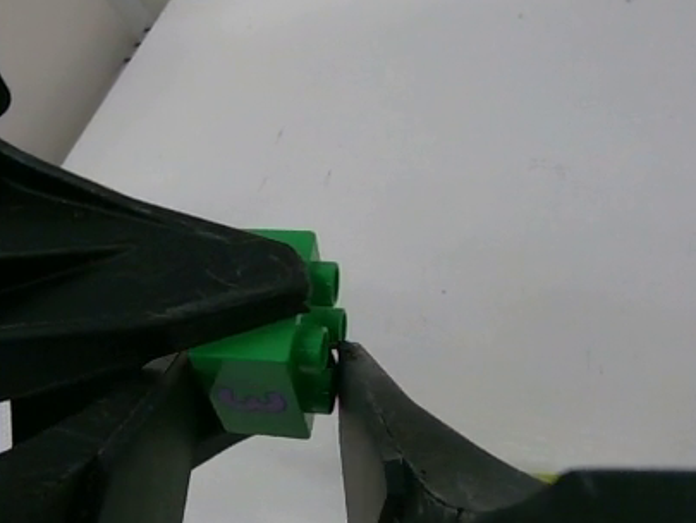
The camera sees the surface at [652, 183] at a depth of 0.434 metres.
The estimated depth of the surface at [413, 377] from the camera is 0.419 metres.
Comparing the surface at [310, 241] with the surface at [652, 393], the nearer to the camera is the surface at [310, 241].
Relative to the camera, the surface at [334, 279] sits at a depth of 0.138 metres.
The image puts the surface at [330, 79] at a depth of 0.637 metres.
